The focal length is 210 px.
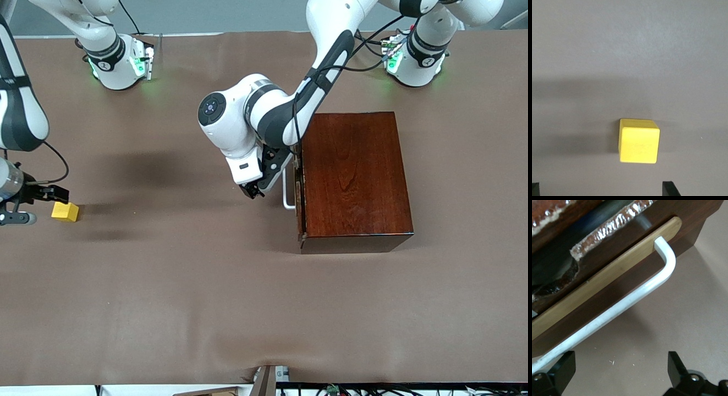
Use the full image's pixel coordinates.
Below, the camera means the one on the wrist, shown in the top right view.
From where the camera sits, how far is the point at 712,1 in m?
0.294

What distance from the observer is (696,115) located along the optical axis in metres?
0.319

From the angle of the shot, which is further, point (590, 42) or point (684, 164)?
point (684, 164)

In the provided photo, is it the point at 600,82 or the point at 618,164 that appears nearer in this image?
the point at 600,82

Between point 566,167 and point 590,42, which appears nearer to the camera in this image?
point 590,42

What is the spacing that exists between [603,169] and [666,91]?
15.6 cm

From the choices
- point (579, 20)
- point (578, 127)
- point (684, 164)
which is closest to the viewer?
point (579, 20)

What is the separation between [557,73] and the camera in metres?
0.291

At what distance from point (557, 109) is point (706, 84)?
8.73 inches

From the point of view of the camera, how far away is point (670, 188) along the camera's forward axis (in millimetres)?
134

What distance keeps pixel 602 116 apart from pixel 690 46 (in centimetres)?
16.0

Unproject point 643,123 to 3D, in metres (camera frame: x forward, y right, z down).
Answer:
(0.289, 0.017, 0.036)

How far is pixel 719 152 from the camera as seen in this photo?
333 mm

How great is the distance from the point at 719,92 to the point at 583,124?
0.676 feet

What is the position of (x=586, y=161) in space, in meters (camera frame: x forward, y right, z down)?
(0.317, -0.068, 0.099)

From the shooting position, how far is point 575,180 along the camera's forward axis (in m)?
0.320

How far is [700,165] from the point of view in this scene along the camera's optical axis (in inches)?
13.15

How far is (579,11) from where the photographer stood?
0.918ft

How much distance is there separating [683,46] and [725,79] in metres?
0.079

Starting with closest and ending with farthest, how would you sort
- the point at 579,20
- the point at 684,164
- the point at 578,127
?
the point at 579,20 < the point at 578,127 < the point at 684,164

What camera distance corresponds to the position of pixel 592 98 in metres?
0.301

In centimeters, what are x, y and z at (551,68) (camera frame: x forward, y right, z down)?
(28.9, -11.1, -4.2)

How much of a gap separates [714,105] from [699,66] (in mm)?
64
